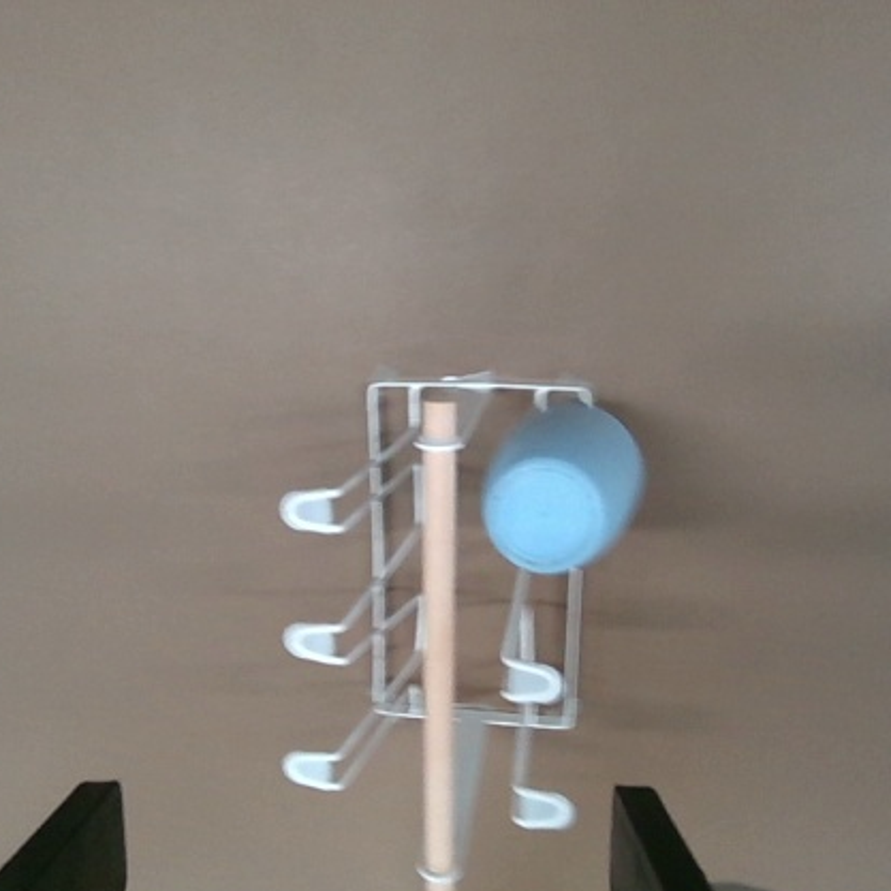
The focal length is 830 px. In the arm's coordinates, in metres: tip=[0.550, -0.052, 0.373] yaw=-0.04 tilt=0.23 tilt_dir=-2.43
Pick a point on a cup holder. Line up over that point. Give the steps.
Cup holder: at (441, 556)
Where the gripper would land: (501, 477)
Error right in the image ~ -0.013 m
Error up in the image ~ -0.002 m
Image right, in the arm's axes = (cos(yaw), sin(yaw)) = (cos(-0.04), sin(-0.04)) = (0.999, -0.040)
Image up, in the arm's axes = (-sin(yaw), cos(yaw)) = (0.040, 0.999)
Move = error right * image right + error up * image up = -0.013 * (0.999, -0.040) + (-0.002) * (0.040, 0.999) = (-0.013, -0.001) m
Target = tip + move = (0.550, -0.052) + (-0.013, -0.001) = (0.537, -0.053) m
Length of the move = sqrt((-0.013)**2 + (-0.001)**2) = 0.013 m
Lined up already (within 0.02 m)? 0.013 < 0.02, so yes
